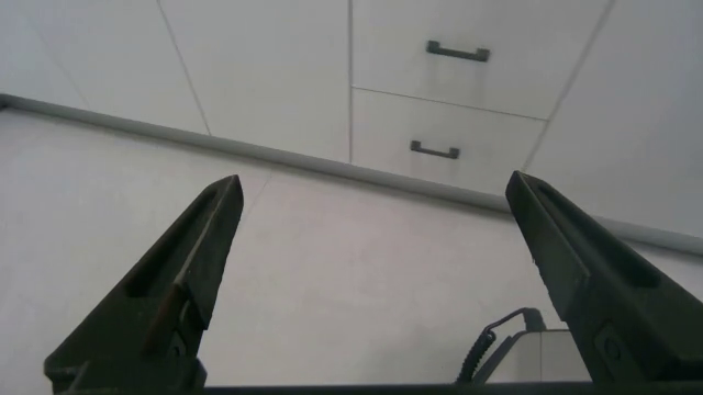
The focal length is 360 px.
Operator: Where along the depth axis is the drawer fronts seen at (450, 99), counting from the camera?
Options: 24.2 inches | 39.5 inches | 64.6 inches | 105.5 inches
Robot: 24.2 inches
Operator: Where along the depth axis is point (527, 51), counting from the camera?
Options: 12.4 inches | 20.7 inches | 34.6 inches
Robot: 20.7 inches
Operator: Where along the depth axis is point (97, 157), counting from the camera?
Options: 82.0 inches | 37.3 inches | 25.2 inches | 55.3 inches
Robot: 37.3 inches
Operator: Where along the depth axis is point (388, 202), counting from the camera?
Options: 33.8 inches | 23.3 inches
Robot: 33.8 inches
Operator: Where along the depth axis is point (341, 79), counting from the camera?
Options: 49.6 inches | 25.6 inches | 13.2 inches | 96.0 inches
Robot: 25.6 inches
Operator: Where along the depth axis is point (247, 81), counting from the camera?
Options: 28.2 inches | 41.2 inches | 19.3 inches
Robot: 28.2 inches
